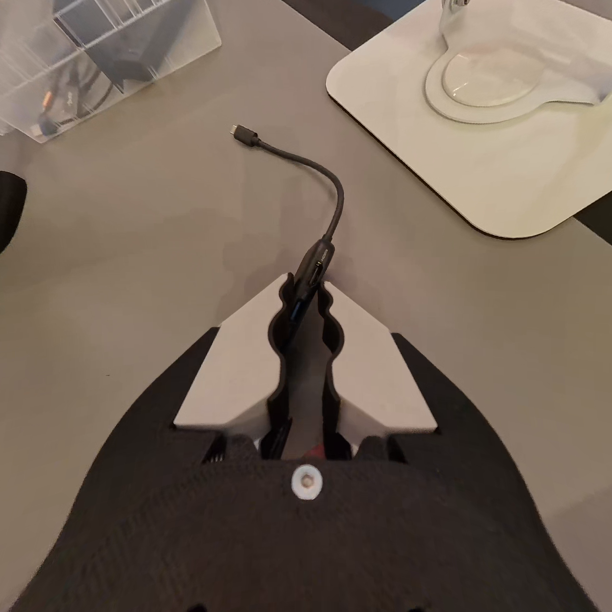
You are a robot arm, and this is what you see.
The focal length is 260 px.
Compared to the black hub at 313,265, how much farther from the lens is the spot at pixel 309,58? Answer: 0.11 m.
If you measured from the camera, would the spot at pixel 117,14 or the spot at pixel 339,384 be closer? Answer: The spot at pixel 339,384.
Depth to the spot at pixel 156,150, please. Answer: 0.27 m.
